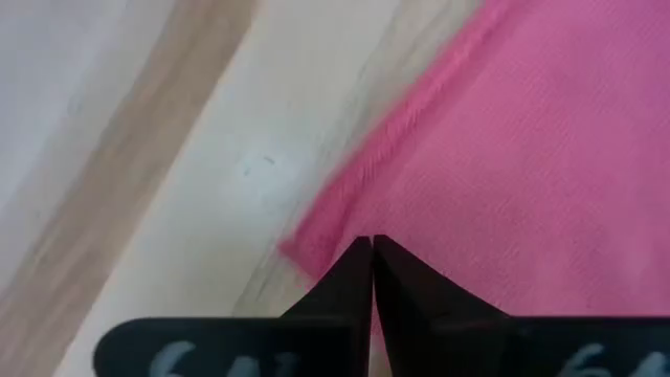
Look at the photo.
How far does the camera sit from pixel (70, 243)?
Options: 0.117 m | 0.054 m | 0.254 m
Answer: 0.117 m
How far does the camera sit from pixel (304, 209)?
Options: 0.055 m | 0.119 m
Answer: 0.119 m
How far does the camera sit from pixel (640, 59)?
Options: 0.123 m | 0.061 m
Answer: 0.123 m
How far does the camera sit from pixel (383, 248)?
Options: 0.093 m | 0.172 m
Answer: 0.093 m
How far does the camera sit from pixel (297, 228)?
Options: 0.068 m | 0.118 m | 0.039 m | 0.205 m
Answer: 0.118 m
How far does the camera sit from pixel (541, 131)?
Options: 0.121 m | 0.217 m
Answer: 0.121 m
